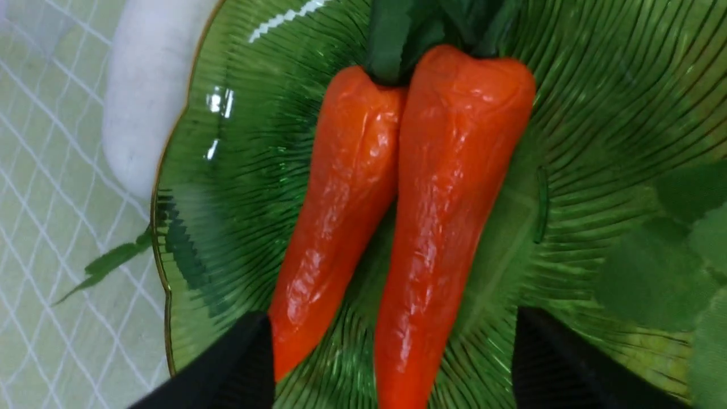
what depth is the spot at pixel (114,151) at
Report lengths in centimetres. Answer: The camera is 26.5 cm from the spot at pixel (114,151).
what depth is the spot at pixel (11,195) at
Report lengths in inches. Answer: The camera is 19.2 in from the spot at pixel (11,195).
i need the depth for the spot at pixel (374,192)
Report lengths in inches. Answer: About 8.1 in from the camera.
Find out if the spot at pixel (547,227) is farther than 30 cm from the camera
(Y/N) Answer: N
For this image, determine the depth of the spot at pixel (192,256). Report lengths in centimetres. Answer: Roughly 26.0 cm.
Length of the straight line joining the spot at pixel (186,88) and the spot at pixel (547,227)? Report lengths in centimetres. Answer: Somewhere around 19.4 cm.
